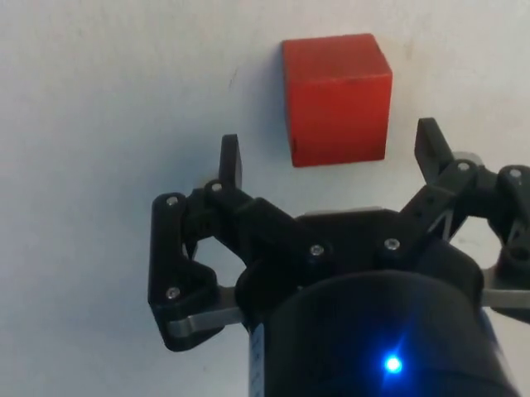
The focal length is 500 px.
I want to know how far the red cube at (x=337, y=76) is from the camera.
It's about 24cm away.
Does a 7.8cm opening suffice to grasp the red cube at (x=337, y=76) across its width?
yes
